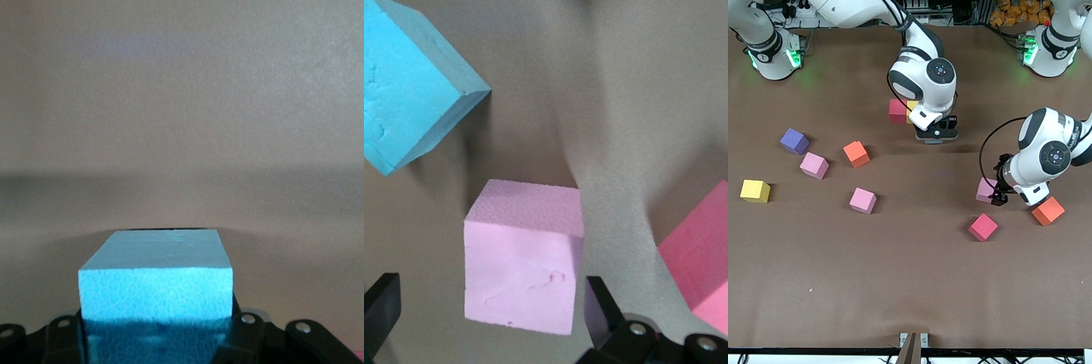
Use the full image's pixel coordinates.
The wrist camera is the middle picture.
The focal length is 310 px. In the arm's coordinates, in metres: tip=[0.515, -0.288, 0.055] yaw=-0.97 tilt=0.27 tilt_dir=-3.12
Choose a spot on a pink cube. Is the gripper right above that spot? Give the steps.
Pink cube: pixel (524, 259)
Spot straight below the gripper: (493, 289)
Error right in the picture: about 0.016 m
Error up in the picture: about 0.020 m
Picture right, in the arm's axes = (cos(yaw), sin(yaw)) = (cos(-0.97), sin(-0.97)) = (0.565, -0.825)
Picture up, in the arm's axes = (-sin(yaw), cos(yaw)) = (0.825, 0.565)
Move = error right * picture right + error up * picture up = 0.016 * (0.565, -0.825) + 0.020 * (0.825, 0.565) = (0.026, -0.002) m
Goal = tip + move = (0.515, -0.288) + (0.026, -0.002) = (0.541, -0.290) m
Length of the move = sqrt(0.026^2 + (-0.002)^2) = 0.026 m
Lined up (within 0.02 m)? 0.026 >= 0.02, so no
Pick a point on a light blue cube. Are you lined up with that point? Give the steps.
Light blue cube: pixel (385, 77)
Spot straight below the gripper: (493, 289)
Error right in the picture: about -0.046 m
Error up in the picture: about 0.108 m
Picture right, in the arm's axes = (cos(yaw), sin(yaw)) = (cos(-0.97), sin(-0.97)) = (0.565, -0.825)
Picture up, in the arm's axes = (-sin(yaw), cos(yaw)) = (0.825, 0.565)
Move = error right * picture right + error up * picture up = -0.046 * (0.565, -0.825) + 0.108 * (0.825, 0.565) = (0.063, 0.099) m
Goal = tip + move = (0.515, -0.288) + (0.063, 0.099) = (0.578, -0.189) m
Length of the move = sqrt(0.063^2 + 0.099^2) = 0.117 m
Lined up (within 0.02 m)? 0.117 >= 0.02, so no
